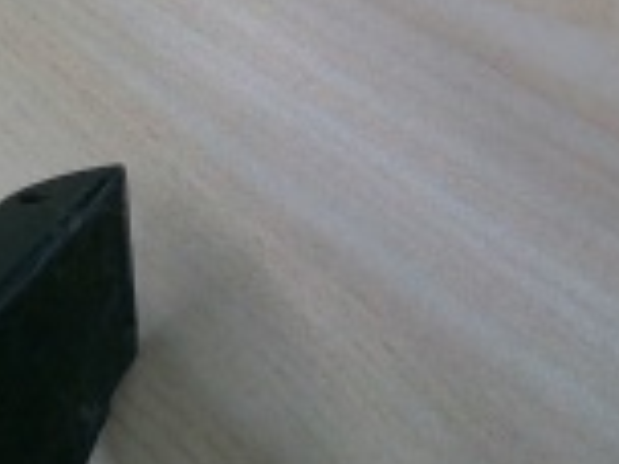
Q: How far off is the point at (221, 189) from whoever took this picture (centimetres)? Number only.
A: 11.5
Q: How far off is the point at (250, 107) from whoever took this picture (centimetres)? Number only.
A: 11.9
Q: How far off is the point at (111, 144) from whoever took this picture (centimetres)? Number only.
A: 11.9
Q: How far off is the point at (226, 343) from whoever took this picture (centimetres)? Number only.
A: 10.7
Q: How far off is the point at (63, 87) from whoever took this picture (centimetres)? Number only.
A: 12.3
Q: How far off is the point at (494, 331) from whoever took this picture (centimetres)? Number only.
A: 10.4
